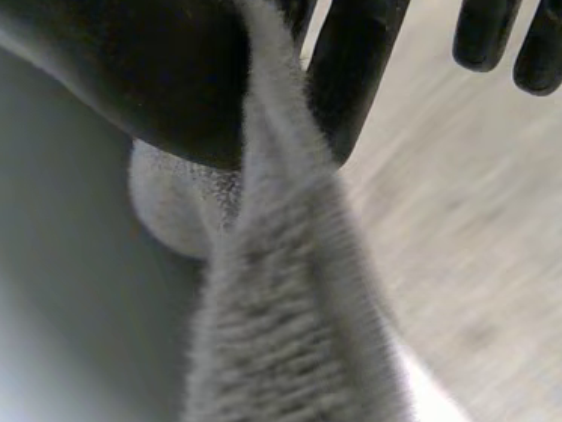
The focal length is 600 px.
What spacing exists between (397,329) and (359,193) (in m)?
0.156

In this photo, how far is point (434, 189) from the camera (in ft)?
2.047

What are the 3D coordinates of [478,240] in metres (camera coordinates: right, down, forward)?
(0.201, 0.030, 0.595)

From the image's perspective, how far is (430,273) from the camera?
61.7 cm

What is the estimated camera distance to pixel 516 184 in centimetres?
58.0

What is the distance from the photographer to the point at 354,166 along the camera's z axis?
67.6 centimetres

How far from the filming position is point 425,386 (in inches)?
23.00

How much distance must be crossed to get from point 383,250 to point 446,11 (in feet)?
0.877

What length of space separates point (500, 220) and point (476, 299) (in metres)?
0.082

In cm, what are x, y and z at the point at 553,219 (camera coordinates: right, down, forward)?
(26.2, 0.8, 55.8)

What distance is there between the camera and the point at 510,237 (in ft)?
1.896

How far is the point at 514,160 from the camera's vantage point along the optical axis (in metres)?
0.583

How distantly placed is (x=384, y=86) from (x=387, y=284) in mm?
220

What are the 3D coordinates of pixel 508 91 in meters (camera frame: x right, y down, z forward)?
(0.231, -0.121, 0.592)

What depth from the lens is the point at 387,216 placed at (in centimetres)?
64.8

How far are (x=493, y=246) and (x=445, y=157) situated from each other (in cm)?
10.6

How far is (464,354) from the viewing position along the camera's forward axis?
0.590m
